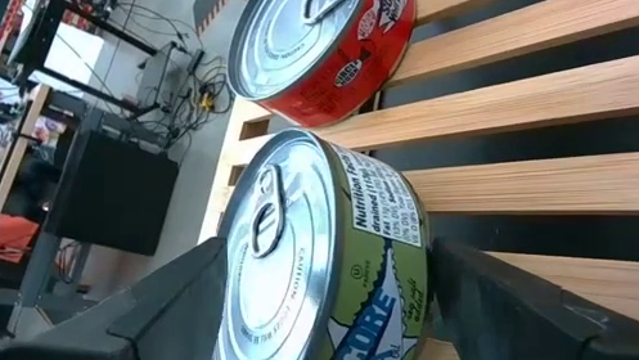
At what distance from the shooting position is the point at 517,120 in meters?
0.125

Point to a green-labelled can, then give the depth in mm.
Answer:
(315, 280), 93 mm

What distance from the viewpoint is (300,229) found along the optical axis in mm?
105

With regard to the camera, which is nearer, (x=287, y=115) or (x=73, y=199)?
(x=287, y=115)

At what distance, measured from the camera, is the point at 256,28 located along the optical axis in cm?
19.6

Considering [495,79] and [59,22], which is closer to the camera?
[495,79]

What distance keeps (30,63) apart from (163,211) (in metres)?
1.246

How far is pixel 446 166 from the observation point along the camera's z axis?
5.63 inches

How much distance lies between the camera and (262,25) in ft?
0.635

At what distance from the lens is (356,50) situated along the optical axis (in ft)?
0.502

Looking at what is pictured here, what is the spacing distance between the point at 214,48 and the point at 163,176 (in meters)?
0.935

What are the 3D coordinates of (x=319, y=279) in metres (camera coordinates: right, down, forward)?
(0.000, 0.022, 0.092)

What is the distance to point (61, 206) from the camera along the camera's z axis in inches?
83.20

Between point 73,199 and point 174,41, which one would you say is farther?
point 174,41

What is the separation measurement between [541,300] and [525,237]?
5.0 cm

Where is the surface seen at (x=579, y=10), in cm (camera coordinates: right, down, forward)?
(7.5, -4.9, 12.4)

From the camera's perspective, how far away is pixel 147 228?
2381 millimetres

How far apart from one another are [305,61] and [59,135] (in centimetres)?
299.1
